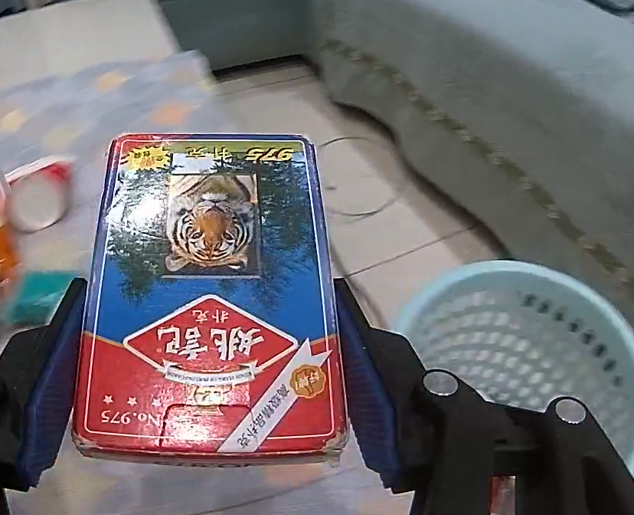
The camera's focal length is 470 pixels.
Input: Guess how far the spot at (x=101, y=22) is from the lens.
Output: The camera is 0.777 meters from the spot at (x=101, y=22).
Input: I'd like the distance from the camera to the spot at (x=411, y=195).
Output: That's 1.039 meters.
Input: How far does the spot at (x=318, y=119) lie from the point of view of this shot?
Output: 1.252 meters from the camera.
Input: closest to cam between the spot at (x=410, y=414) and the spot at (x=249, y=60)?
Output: The spot at (x=410, y=414) is closest.
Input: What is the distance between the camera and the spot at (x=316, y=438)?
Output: Somewhere near 0.097 meters.
